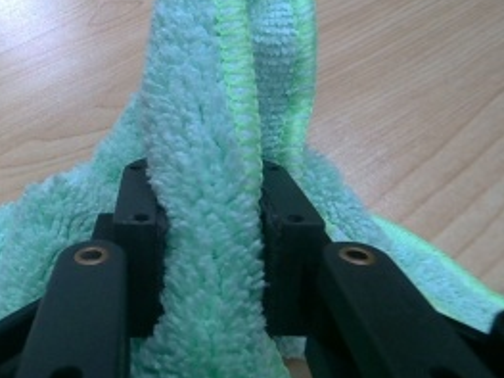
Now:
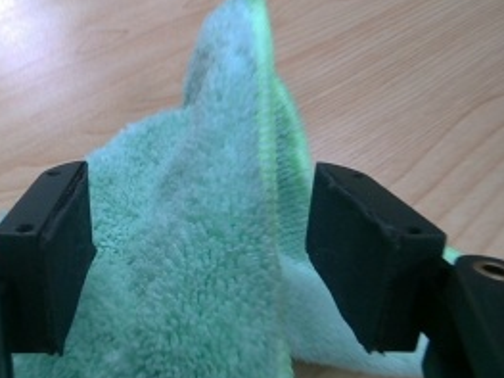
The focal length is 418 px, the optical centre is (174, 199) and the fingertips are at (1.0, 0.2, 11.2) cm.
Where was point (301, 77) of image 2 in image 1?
[327, 50]
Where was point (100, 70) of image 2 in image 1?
[114, 42]
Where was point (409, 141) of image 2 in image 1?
[441, 117]
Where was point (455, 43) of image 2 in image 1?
[491, 14]
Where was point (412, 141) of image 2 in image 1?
[445, 117]
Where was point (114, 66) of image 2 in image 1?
[128, 37]
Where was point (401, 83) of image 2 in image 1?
[433, 56]
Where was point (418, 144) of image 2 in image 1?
[451, 121]
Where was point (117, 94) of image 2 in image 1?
[133, 67]
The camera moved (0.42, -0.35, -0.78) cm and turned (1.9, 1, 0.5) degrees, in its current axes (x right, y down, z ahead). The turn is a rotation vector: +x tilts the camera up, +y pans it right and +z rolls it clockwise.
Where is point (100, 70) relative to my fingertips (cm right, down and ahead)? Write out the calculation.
Same point in image 1: (114, 42)
Lens distortion: small
Without the rotation = (114, 42) rotated by (-1.9, -1, -0.5) degrees = (106, 58)
Disparity in y = 58 - 70 = -12 px
Pixels from centre = 58 - 199 = -141 px
Depth = (focal length * move down - pixels from centre * move ahead) / disparity = (418 * (-0.35) - (-141) * (-0.78)) / (-12) = (-146.3 - 109.98) / (-12) = -256.28 / (-12) = 21.4 cm
Right of the camera = (x - centre x) * depth / focal length = (100 - 174) * 21.4 / 418 = -3.8 cm
Down from the camera = (y - centre y) * depth / focal length = (70 - 199) * 21.4 / 418 = -6.6 cm
Offset = (right, down, depth) - fingertips = (-3.8, -6.6, 21.4) - (1.0, 0.2, 11.2) = (-4.8, -6.8, 10.2) cm
Between the fingers? no
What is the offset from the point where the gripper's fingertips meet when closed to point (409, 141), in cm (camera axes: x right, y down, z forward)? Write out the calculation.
Same point in image 1: (441, 117)
Lens distortion: small
Without the rotation = (441, 117) rotated by (-1.9, -1, -0.5) degrees = (429, 130)
Disparity in x = 429 - 409 = 20 px
Pixels from centre = 429 - 174 = 255 px
Depth = (focal length * move right - pixels from centre * move ahead) / disparity = (418 * 0.42 - 255 * (-0.78)) / 20 = (175.56 - (-198.9)) / 20 = 374.46 / 20 = 18.7 cm
Right of the camera ~ 10.6 cm
Down from the camera ~ -2.7 cm
Offset = (right, down, depth) - fingertips = (10.6, -2.7, 18.7) - (1.0, 0.2, 11.2) = (9.6, -2.9, 7.5) cm
Between the fingers? no
